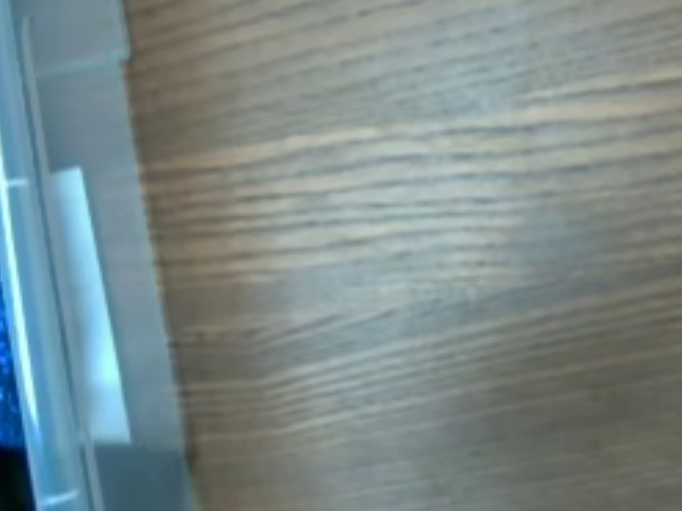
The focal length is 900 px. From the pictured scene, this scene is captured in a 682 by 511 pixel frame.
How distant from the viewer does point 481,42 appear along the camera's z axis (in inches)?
13.60

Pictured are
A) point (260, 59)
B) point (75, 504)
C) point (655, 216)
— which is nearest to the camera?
point (75, 504)

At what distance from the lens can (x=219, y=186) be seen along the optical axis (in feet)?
1.199

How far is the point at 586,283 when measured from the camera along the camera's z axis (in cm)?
34.1

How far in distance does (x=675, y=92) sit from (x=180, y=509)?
9.63 inches

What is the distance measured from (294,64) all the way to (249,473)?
16.3 cm

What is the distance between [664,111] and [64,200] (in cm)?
21.9

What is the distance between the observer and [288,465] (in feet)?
1.192

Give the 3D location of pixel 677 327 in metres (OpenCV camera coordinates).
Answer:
(0.128, 0.027, 0.336)

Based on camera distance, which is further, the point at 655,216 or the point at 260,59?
the point at 260,59

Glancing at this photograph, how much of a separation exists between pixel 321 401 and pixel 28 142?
16.6 centimetres

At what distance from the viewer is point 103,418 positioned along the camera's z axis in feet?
0.886

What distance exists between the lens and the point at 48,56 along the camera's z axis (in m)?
0.268

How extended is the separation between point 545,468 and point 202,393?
0.137 meters

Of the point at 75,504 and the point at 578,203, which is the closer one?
the point at 75,504

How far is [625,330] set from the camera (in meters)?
0.339

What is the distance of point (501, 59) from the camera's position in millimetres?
344

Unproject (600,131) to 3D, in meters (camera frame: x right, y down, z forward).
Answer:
(0.101, -0.048, 0.338)

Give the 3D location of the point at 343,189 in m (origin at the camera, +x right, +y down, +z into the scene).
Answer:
(0.002, -0.027, 0.357)

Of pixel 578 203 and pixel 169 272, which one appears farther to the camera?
pixel 169 272

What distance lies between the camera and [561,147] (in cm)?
34.1

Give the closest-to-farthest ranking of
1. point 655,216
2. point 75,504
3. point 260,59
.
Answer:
1. point 75,504
2. point 655,216
3. point 260,59

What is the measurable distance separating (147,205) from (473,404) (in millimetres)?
152
